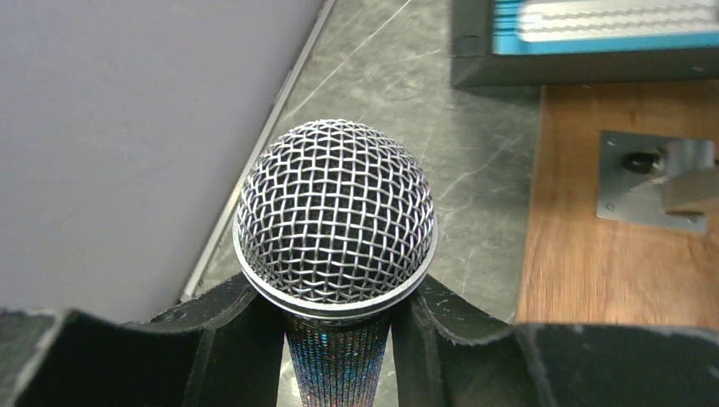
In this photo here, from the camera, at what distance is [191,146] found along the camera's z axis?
0.40 metres

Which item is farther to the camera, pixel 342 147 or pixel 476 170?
pixel 476 170

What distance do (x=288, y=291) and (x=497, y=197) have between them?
0.37 m

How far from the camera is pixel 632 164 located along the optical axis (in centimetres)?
35.1

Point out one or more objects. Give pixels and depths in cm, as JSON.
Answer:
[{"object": "brown wooden board", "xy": [610, 263], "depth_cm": 36.6}]

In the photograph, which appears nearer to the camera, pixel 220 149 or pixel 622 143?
pixel 622 143

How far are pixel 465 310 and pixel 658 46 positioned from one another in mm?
159

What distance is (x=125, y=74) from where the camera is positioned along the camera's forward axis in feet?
1.00

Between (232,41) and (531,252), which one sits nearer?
(531,252)

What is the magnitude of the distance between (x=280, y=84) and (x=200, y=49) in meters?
0.17

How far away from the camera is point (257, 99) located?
48.8 centimetres

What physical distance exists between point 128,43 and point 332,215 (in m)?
0.31

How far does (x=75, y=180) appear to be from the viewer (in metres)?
0.30

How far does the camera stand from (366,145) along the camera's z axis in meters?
0.09

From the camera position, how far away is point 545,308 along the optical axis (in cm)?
36.6

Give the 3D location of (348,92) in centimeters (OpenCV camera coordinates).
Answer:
(-1.4, -14.7, 47.5)

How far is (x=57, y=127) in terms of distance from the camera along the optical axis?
0.887 feet

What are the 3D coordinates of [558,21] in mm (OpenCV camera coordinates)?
(90, -83, 163)
